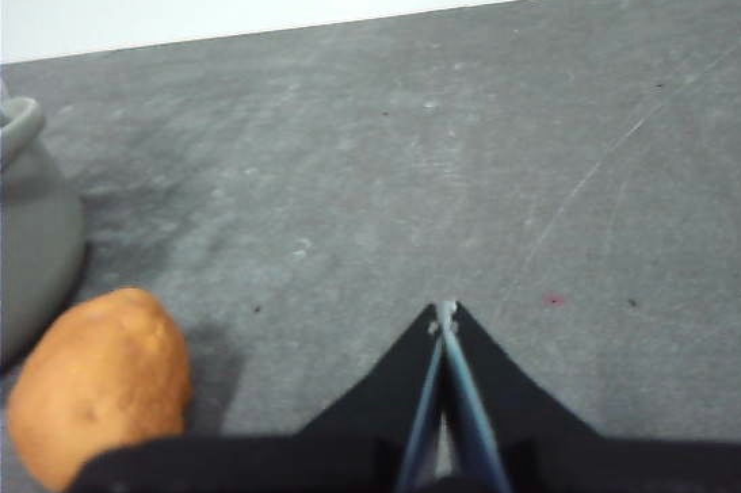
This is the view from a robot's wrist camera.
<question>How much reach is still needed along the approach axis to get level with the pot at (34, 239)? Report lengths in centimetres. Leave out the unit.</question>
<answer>17.2</answer>
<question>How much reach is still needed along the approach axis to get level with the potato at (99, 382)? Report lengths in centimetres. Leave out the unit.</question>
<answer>7.7</answer>
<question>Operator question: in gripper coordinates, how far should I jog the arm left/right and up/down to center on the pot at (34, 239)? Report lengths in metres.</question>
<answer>0.210 left / 0.060 down</answer>
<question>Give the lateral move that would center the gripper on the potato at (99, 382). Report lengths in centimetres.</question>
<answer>13.1 left</answer>
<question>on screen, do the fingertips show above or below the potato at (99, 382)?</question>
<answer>above</answer>
